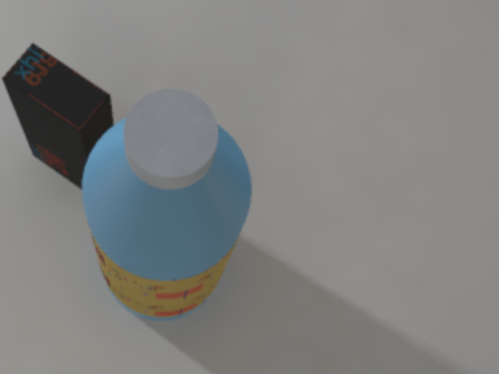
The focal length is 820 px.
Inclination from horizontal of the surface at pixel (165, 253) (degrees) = 63
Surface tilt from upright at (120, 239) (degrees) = 27
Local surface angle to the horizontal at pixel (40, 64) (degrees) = 0
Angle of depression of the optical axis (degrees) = 72
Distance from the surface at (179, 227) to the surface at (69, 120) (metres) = 0.09
